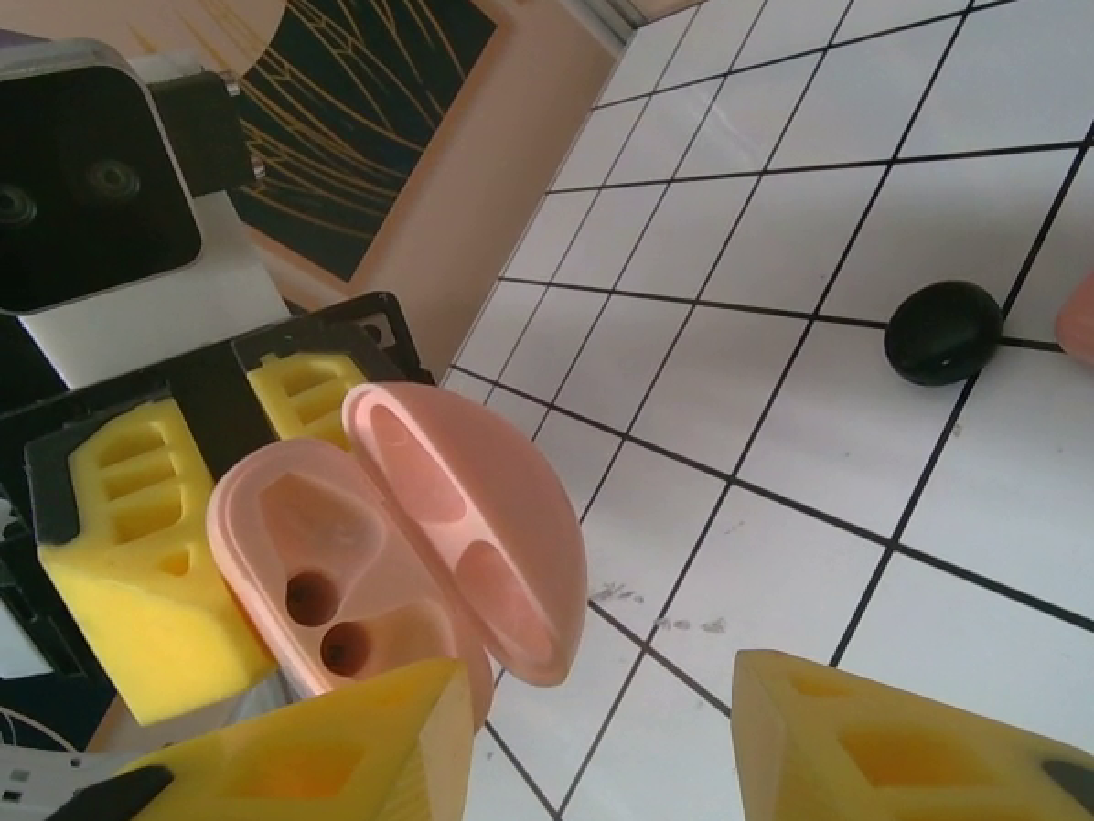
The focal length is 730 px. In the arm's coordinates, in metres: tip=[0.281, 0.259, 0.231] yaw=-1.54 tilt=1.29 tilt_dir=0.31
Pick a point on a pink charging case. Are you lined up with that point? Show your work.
Pink charging case: at (313, 529)
Spot straight below the gripper: below the image
Offset right in the image ≈ -0.023 m
Offset up in the image ≈ 0.021 m
Image right, in the arm's axes = (cos(yaw), sin(yaw)) = (cos(-1.54), sin(-1.54)) = (0.031, -1.000)
Image up, in the arm's axes = (-sin(yaw), cos(yaw)) = (1.000, 0.031)
Move = offset right × image right + offset up × image up = -0.023 × (0.031, -1.000) + 0.021 × (1.000, 0.031) = (0.020, 0.024) m
Goal = tip + move = (0.281, 0.259) + (0.020, 0.024) = (0.301, 0.283) m
Length of the move = √(0.020² + 0.024²) = 0.031 m
Lined up (within 0.02 m)? 0.031 ≥ 0.02, so no
